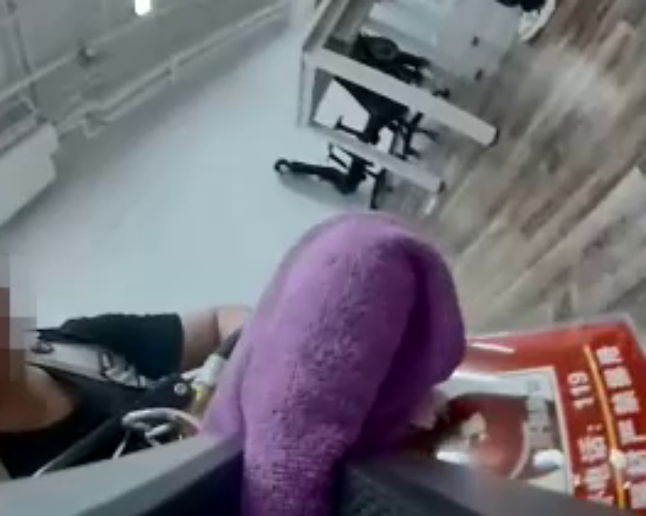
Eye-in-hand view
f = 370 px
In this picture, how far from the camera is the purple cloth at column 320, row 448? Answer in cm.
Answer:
8.9cm.
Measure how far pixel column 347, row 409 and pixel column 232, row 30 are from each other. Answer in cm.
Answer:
552.2cm.
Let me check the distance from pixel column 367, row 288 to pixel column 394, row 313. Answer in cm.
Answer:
1.1cm.
